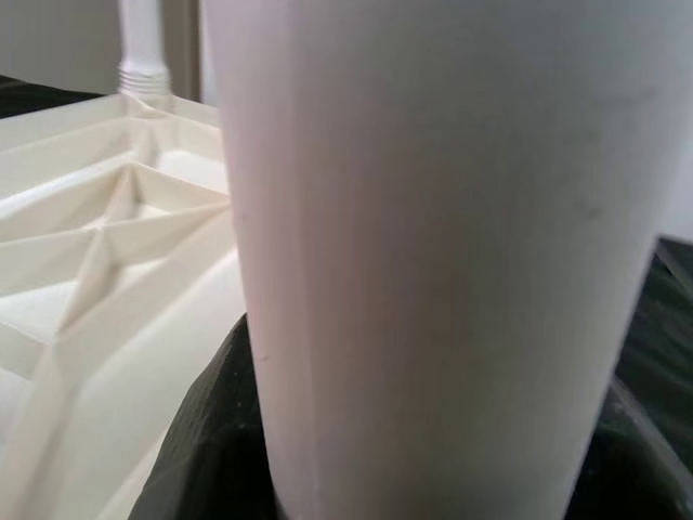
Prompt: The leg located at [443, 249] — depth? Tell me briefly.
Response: About 1.9in from the camera.

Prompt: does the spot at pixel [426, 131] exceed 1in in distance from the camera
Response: yes

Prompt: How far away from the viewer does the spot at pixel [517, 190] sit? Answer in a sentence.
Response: It's roughly 1.8in from the lens.

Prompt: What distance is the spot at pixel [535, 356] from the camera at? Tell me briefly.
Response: 2.2in, roughly.

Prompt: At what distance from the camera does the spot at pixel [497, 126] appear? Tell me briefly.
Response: Estimated at 1.8in.

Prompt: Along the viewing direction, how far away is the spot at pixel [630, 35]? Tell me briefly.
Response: Roughly 1.7in from the viewpoint.

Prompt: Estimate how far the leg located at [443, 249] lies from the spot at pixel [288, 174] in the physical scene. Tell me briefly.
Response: Around 0.8in.

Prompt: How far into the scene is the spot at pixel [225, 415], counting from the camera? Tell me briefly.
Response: Maybe 2.3in.

